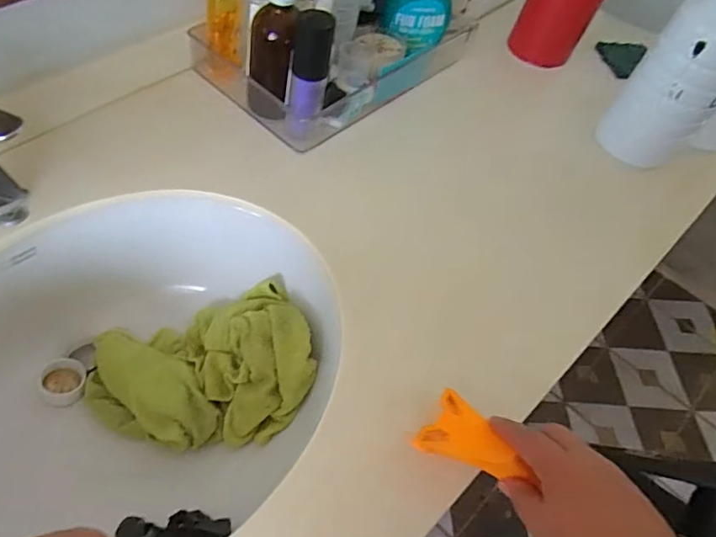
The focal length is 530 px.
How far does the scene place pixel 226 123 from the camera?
63.3 centimetres

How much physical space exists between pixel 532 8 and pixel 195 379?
0.626 meters

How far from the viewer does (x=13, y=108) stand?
1.607 feet

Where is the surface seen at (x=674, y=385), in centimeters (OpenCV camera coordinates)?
(80.3, 30.4, 149.2)

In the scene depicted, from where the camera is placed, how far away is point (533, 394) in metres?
0.481

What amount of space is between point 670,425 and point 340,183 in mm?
1174

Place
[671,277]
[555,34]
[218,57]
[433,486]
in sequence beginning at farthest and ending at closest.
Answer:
[671,277]
[555,34]
[218,57]
[433,486]

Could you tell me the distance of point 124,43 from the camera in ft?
1.876

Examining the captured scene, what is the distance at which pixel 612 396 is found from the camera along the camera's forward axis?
145.9 cm

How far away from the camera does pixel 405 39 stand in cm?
67.2

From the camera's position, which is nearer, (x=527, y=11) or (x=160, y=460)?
(x=160, y=460)

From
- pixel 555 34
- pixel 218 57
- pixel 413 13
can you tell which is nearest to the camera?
pixel 218 57

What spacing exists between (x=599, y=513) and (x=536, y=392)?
16.6cm

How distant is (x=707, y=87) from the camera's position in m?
0.568

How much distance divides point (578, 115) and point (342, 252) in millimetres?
353

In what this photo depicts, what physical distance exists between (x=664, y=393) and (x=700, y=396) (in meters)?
0.090

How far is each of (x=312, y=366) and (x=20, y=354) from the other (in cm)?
30.4

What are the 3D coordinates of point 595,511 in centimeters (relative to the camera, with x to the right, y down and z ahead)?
(13.3, 13.9, 32.1)

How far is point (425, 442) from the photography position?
383 millimetres

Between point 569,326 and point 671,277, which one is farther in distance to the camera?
point 671,277

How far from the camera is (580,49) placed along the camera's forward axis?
76.5 centimetres

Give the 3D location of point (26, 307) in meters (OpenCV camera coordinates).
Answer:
(-0.343, 0.040, 0.499)

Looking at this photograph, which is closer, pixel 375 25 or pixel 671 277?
pixel 375 25
